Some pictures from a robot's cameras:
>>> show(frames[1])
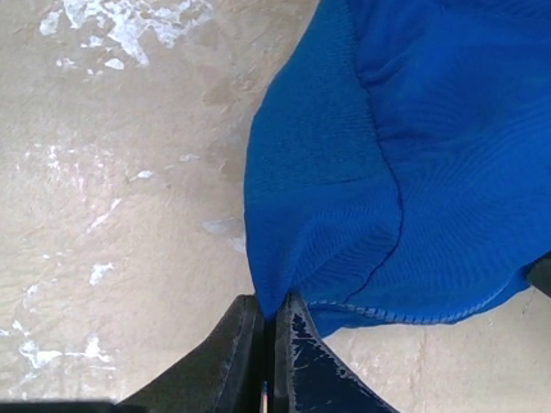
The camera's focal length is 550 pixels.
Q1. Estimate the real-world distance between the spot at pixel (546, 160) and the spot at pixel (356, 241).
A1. 8.5 centimeters

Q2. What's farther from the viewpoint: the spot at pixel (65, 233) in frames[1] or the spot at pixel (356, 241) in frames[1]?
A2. the spot at pixel (65, 233) in frames[1]

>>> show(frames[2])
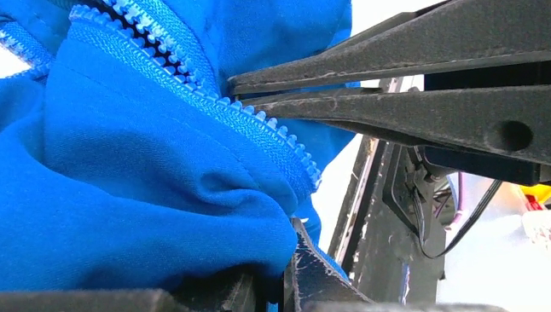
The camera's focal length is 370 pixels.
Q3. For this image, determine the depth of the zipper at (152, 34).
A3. 9.2 centimeters

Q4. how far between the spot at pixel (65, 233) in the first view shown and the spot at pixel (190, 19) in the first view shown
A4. 11.7 centimeters

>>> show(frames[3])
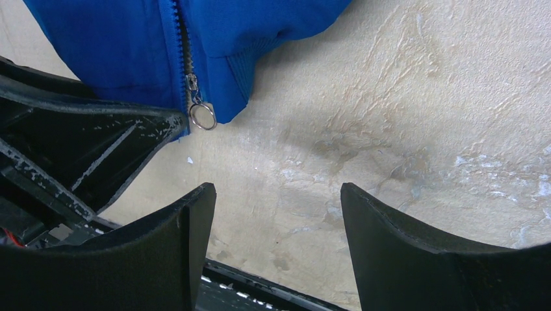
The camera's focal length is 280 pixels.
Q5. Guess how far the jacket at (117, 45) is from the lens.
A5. 16.1 centimeters

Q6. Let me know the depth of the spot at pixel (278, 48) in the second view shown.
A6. 12.1 centimeters

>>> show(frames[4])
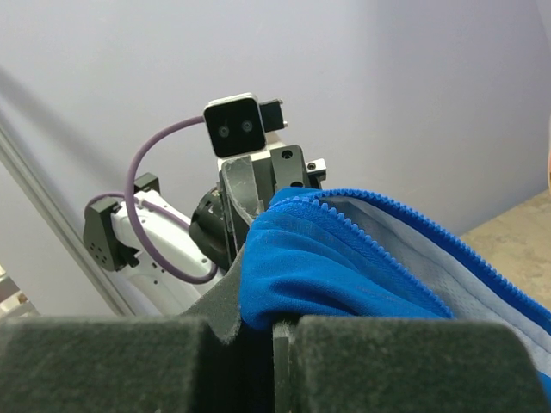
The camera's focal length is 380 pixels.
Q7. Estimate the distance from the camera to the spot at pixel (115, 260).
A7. 47.1 centimeters

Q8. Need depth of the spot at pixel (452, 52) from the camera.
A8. 72.8 centimeters

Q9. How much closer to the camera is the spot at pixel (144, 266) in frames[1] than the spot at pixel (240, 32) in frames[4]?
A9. 43.0 centimeters

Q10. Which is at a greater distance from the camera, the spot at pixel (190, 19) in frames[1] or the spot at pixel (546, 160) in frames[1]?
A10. the spot at pixel (190, 19) in frames[1]

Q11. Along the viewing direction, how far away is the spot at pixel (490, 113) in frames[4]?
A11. 76.0 centimeters

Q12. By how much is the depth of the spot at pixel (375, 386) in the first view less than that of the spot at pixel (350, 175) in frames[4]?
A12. 48.1 centimeters

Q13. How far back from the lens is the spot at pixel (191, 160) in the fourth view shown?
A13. 75.5 centimeters

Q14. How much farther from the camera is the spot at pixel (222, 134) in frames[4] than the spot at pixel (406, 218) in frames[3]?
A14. 18.6 centimeters

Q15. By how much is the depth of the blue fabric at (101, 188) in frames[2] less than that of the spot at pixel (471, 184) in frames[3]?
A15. 5.8 centimeters

